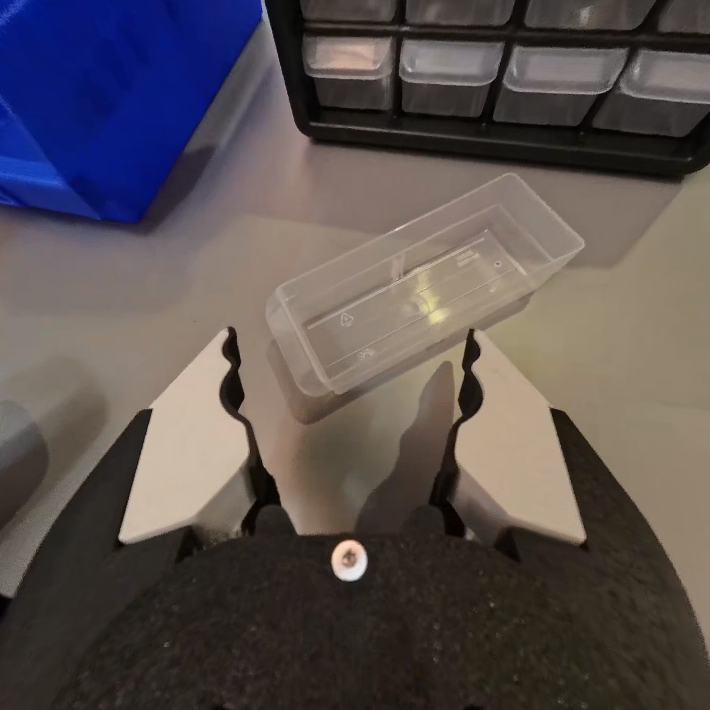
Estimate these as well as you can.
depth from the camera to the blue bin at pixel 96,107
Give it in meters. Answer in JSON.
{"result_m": 0.170}

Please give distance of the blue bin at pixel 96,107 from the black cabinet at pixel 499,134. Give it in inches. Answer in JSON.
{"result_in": 9.6}

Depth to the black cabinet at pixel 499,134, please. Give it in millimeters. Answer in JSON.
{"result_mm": 194}

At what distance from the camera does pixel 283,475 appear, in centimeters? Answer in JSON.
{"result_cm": 15.6}

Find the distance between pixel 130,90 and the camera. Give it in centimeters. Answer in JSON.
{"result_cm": 18.7}

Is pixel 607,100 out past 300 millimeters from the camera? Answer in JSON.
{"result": false}

